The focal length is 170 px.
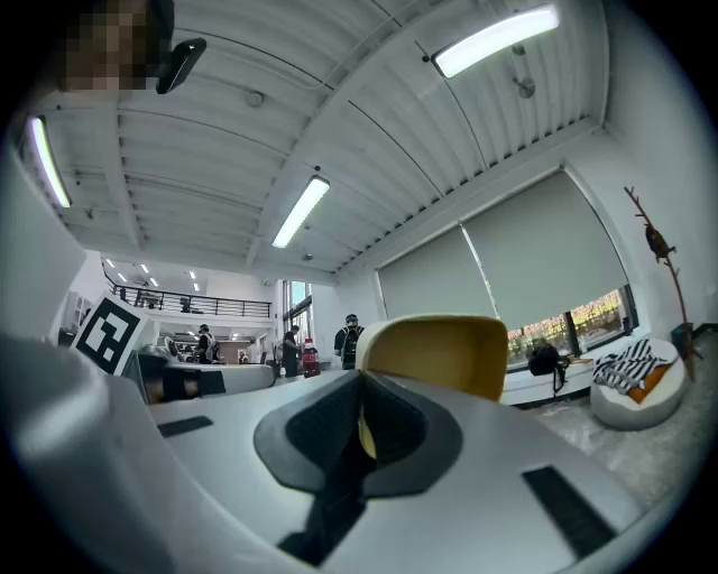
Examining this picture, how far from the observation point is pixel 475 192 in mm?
1867

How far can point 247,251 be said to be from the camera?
8.269ft

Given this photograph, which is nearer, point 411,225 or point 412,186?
point 412,186

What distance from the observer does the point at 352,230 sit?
2637 millimetres

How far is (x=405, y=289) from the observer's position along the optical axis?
2.829 metres

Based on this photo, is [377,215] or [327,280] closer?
[377,215]

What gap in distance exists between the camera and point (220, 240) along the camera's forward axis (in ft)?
6.861

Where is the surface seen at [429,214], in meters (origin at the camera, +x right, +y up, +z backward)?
(1.015, 1.095, -2.353)

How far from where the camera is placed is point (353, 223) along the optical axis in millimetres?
2481

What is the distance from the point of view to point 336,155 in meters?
1.432

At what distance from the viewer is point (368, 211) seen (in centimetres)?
229.0

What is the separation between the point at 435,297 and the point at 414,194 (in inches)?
59.89

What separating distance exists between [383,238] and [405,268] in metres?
0.681

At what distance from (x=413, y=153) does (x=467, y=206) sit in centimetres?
108.4

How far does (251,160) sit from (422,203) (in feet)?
7.292

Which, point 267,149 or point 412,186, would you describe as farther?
point 412,186

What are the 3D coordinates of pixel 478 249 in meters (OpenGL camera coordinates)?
(1.597, 0.513, -2.030)

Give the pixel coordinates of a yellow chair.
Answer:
(443, 348)
